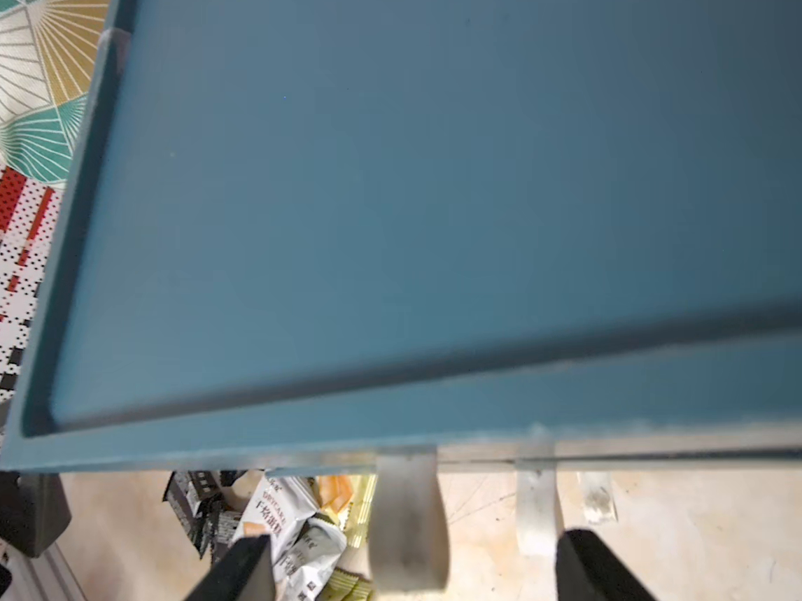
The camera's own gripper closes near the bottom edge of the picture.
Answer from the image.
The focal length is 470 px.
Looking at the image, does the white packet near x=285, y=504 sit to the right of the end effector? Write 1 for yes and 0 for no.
0

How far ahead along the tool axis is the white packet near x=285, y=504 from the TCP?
~16.3 centimeters.

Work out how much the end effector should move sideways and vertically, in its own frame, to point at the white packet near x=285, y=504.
8.4 centimeters to the left and 16.5 centimeters down.

